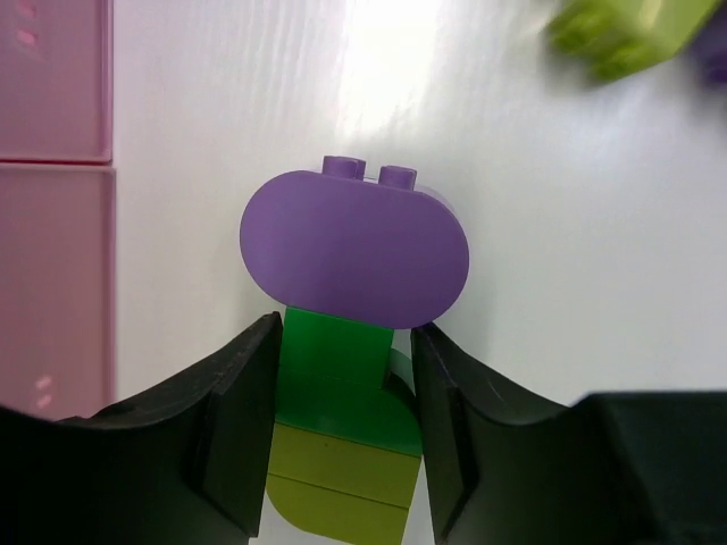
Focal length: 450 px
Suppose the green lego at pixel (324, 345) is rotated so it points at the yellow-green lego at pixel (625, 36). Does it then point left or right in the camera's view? Right
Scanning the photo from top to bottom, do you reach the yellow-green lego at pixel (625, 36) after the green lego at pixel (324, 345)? No
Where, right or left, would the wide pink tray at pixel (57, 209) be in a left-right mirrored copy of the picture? Right
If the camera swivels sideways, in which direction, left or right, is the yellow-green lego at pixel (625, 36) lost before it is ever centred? Left
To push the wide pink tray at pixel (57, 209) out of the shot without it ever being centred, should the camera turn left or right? Right
